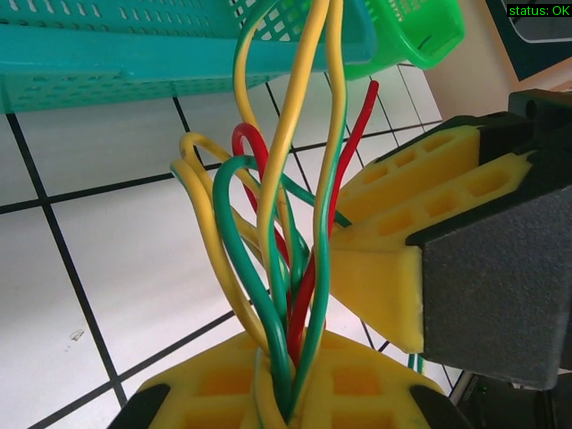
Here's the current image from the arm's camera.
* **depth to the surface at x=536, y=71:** 545 millimeters.
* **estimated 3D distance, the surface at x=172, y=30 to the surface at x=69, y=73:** 183 millimeters.
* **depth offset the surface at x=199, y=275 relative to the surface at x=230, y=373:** 156 millimeters.
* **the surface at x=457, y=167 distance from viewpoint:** 116 millimeters.
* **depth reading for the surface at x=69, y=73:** 106 millimeters.
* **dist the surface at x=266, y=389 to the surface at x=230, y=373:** 12 millimeters.
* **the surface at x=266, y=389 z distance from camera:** 63 millimeters.
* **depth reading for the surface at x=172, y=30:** 261 millimeters.
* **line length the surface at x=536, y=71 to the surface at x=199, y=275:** 609 millimeters.
